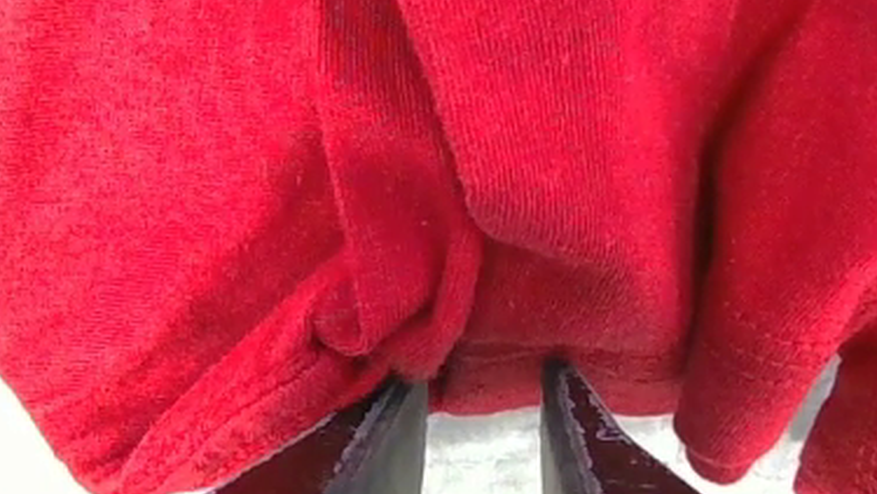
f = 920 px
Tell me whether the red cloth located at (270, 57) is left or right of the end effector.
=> Left.
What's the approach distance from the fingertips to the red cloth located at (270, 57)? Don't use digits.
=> Two centimetres.
